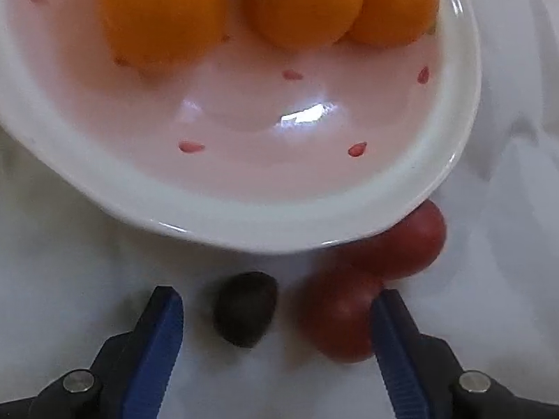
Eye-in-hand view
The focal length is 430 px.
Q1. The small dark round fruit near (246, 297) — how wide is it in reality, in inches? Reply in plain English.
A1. Edge to edge, the small dark round fruit near (246, 297) spans 0.7 in.

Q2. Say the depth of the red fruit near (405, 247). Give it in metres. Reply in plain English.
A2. Seen from the camera, the red fruit near (405, 247) lies at a depth of 0.137 m.

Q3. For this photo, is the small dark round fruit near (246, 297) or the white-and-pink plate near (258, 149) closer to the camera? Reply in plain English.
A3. When the small dark round fruit near (246, 297) and the white-and-pink plate near (258, 149) are compared by distance to the camera, the closer is the small dark round fruit.

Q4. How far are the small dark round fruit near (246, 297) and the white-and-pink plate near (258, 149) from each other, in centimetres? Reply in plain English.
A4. The straight-line distance between the small dark round fruit near (246, 297) and the white-and-pink plate near (258, 149) is 4.8 cm.

